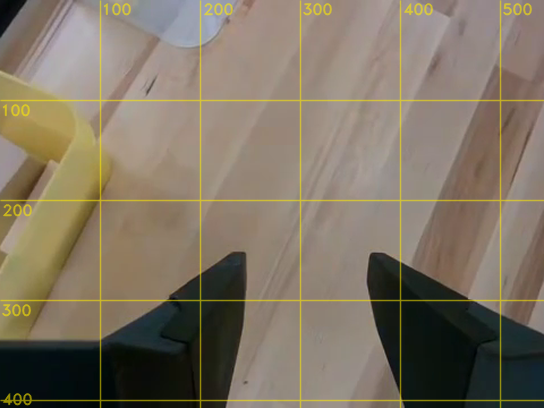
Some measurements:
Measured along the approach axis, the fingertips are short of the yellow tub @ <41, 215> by 7 centimetres.
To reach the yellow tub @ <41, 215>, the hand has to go left.
